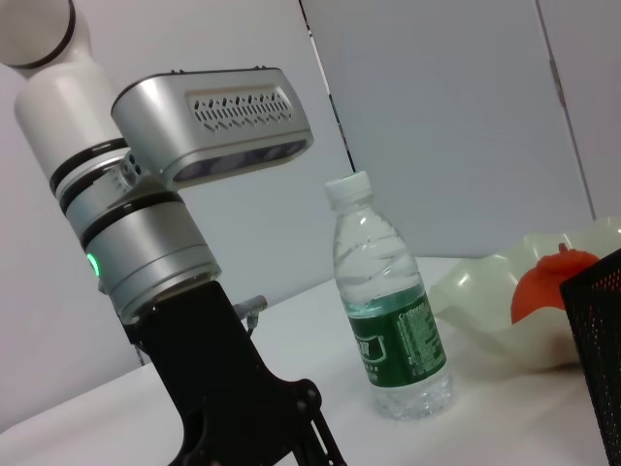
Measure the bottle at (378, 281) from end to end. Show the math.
Real span ≈ 18.0 cm
Opposite edges: (346, 177), (421, 415)
Span in the image = √((421 - 346)² + (415 - 177)²) = 250 px
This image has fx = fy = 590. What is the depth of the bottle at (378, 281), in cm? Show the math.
Distance from the camera = focal length × real span / span in the image = 590 × 18.0 / 250 = 42.5 cm
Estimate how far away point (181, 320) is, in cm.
27.6
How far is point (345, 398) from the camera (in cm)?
50.4
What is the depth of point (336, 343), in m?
0.644
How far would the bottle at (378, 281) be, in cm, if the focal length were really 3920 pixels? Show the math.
Distance from the camera = focal length × real span / span in the image = 3920 × 18.0 / 250 = 282.2 cm
